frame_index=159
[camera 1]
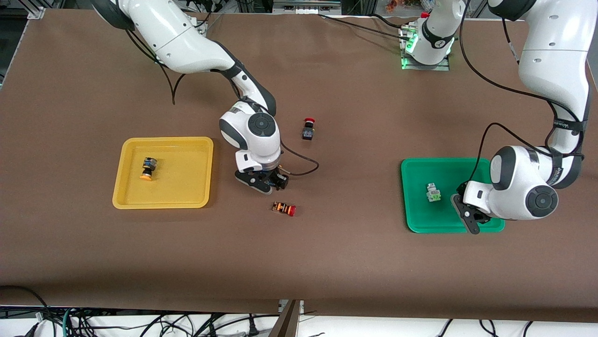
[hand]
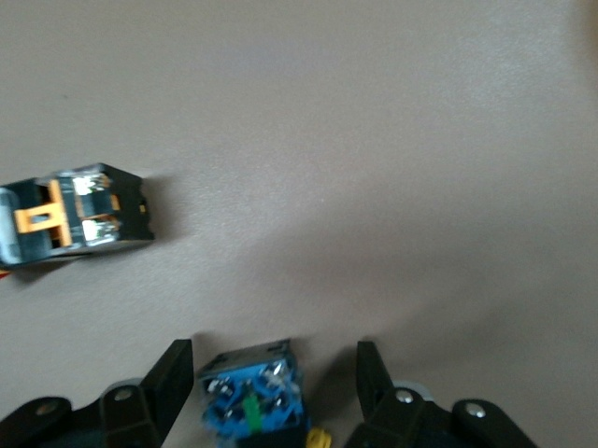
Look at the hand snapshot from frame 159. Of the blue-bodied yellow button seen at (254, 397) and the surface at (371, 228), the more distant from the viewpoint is the surface at (371, 228).
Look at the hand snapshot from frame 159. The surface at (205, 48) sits 0.162 meters from the camera.
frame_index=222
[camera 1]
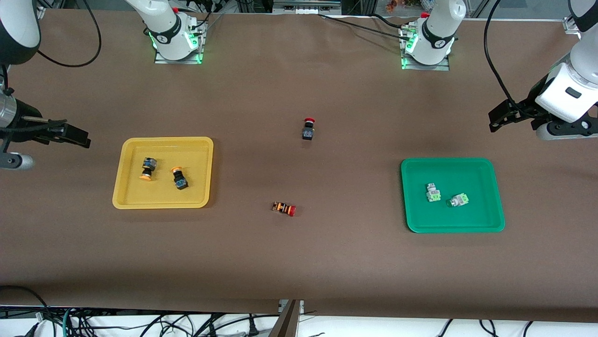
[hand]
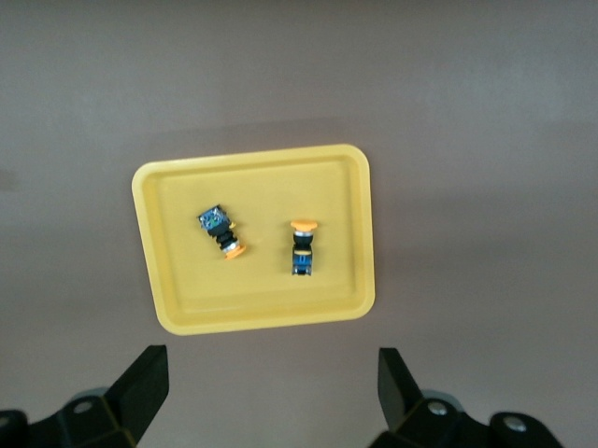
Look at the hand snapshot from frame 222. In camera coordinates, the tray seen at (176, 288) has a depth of 0.568 meters.
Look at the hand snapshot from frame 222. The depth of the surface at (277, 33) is 0.490 meters.
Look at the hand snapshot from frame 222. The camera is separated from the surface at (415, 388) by 0.117 meters.
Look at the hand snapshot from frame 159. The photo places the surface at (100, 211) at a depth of 0.126 meters.
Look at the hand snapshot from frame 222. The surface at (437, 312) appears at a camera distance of 0.589 meters.
